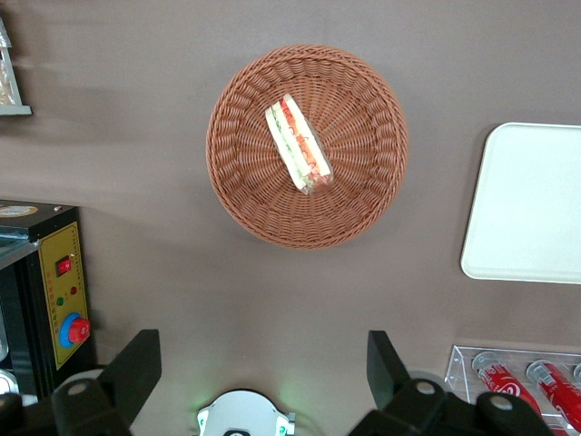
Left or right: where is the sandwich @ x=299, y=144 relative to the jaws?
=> Right
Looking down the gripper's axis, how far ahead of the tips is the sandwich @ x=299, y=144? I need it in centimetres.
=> Around 32.2 centimetres
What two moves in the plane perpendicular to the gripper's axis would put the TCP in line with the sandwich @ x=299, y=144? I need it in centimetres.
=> Right: 2.2 centimetres, then up: 10.3 centimetres
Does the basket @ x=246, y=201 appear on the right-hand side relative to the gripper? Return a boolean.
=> False
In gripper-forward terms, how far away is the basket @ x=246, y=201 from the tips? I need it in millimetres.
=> Around 407 millimetres
